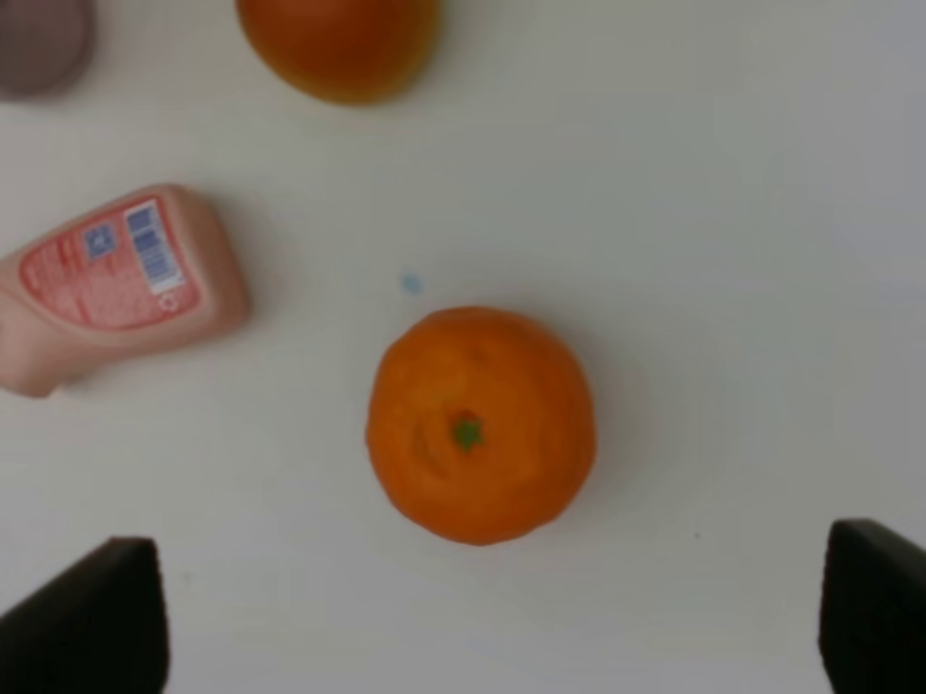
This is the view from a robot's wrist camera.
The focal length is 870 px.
<question>Please provide the camera-relative position of the mauve cup as an (x, y, z) triple in inches, using the convention x right, y up, z backward.</question>
<answer>-5.7, 4.4, -12.2</answer>
